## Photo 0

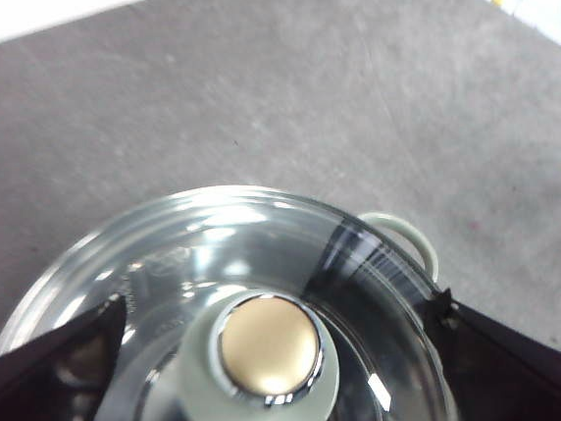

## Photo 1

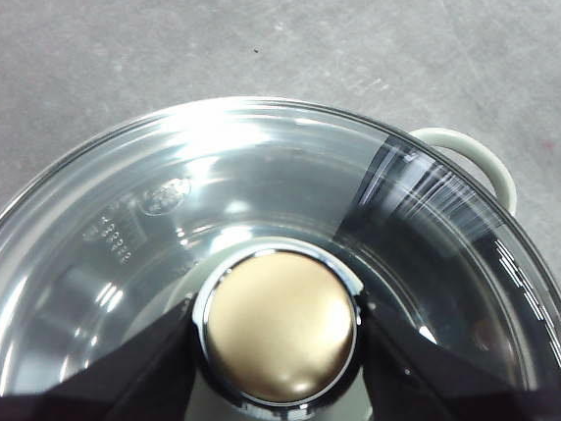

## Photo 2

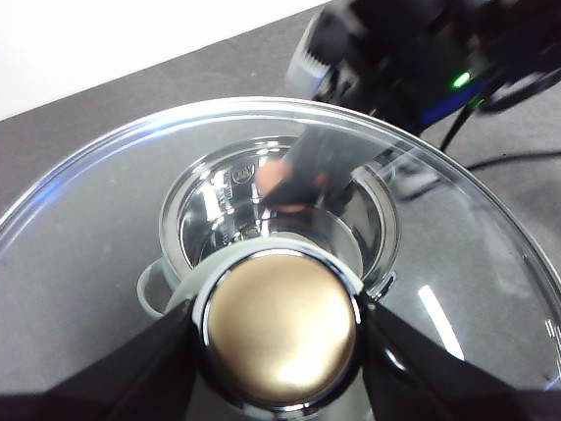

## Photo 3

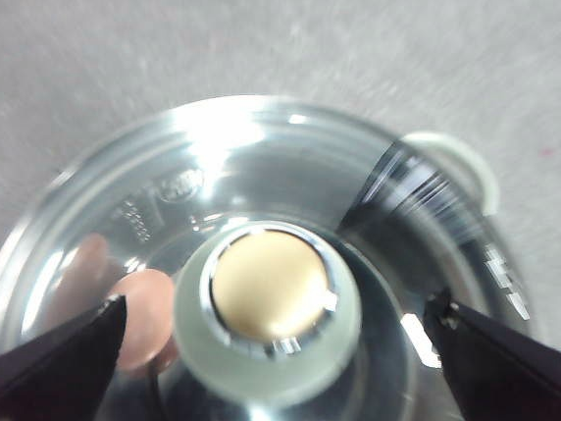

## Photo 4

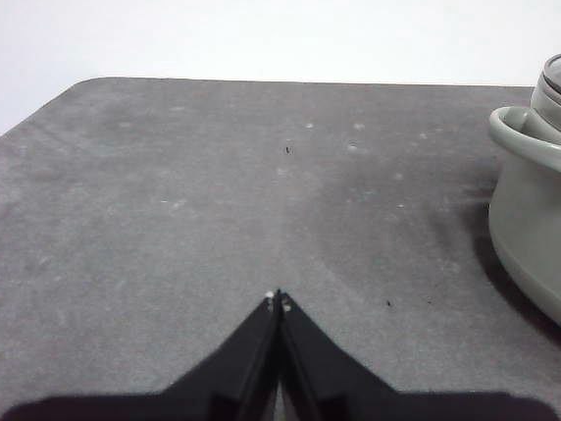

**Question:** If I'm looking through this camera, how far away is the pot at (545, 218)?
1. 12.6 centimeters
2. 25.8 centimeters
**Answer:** 2. 25.8 centimeters

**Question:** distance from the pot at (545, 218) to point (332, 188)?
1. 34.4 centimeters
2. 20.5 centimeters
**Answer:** 2. 20.5 centimeters

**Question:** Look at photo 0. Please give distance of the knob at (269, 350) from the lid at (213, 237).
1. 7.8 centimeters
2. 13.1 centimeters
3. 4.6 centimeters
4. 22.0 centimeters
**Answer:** 2. 13.1 centimeters

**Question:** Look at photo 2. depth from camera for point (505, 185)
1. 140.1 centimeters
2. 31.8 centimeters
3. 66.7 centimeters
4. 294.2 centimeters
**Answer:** 3. 66.7 centimeters

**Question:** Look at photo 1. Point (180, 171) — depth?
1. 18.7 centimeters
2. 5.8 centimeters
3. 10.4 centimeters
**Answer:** 1. 18.7 centimeters

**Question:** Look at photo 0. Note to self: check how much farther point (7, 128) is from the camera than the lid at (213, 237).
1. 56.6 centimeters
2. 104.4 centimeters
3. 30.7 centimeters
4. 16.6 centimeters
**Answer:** 4. 16.6 centimeters

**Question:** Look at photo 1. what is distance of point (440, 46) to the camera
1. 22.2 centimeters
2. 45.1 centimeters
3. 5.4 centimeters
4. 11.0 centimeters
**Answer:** 2. 45.1 centimeters

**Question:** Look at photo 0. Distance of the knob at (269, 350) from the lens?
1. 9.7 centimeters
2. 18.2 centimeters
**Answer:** 2. 18.2 centimeters

